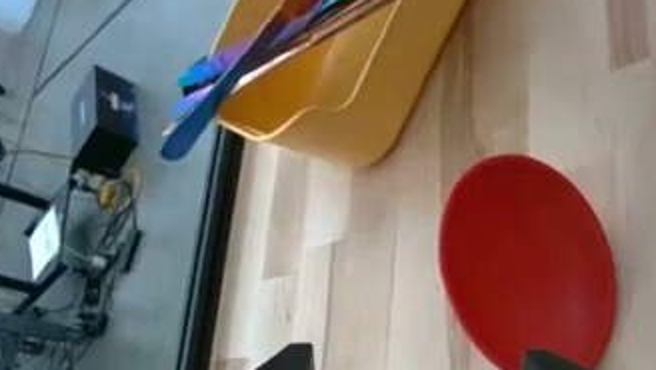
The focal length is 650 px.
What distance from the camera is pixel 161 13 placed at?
3537 mm

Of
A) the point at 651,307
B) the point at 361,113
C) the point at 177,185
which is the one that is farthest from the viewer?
the point at 177,185

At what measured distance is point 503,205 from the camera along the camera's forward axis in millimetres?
269

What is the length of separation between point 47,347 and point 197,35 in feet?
5.13

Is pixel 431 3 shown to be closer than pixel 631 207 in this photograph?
No

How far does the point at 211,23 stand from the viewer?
9.951 feet

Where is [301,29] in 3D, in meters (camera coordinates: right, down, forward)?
(-0.017, -0.100, 0.436)

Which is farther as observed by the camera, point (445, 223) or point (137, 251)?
point (137, 251)

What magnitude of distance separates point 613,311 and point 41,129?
4517 mm

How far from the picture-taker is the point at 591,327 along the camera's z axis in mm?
256

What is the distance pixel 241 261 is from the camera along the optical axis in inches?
19.50

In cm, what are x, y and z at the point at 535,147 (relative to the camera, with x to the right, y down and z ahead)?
(10.4, -1.9, 32.3)

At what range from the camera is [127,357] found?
2546 mm

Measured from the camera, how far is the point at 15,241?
3.64 meters

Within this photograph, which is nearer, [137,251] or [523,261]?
[523,261]

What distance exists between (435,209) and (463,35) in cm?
11.1

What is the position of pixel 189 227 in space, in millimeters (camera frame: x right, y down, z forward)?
(-536, 168, 2539)

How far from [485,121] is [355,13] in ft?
0.39

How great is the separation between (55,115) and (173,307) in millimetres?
2273

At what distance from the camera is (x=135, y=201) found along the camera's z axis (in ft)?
9.93

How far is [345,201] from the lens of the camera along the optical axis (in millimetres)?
426

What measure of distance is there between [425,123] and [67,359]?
9.387ft

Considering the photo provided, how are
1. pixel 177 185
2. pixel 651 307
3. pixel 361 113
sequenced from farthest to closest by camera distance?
pixel 177 185
pixel 361 113
pixel 651 307
